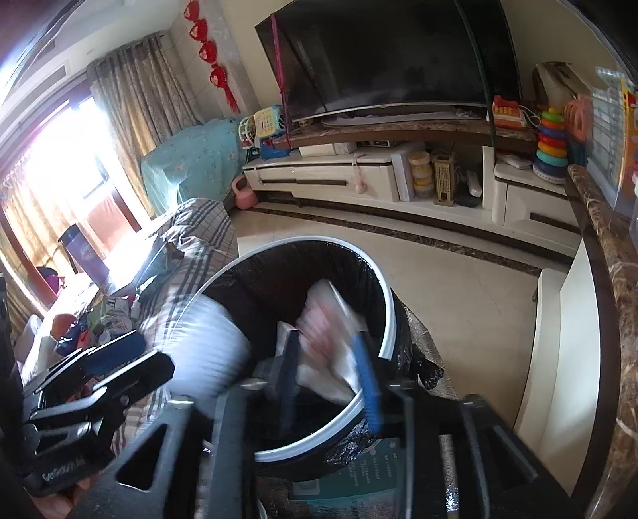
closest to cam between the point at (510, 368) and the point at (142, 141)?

the point at (510, 368)

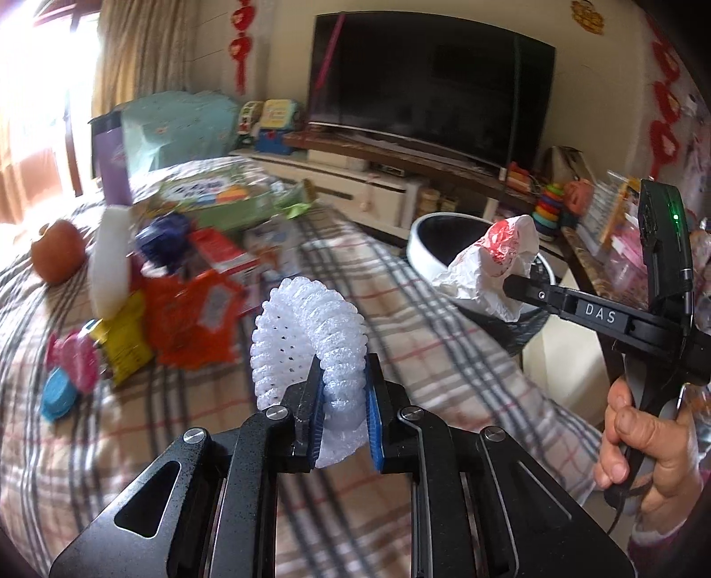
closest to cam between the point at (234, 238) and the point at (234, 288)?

the point at (234, 288)

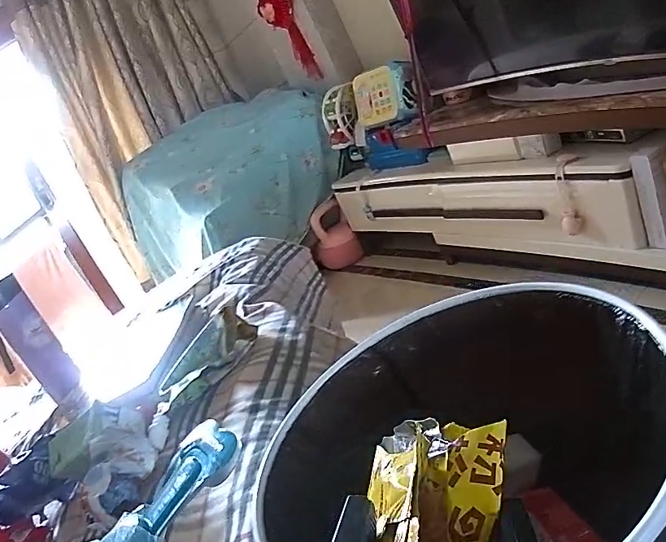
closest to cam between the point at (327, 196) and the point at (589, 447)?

the point at (589, 447)

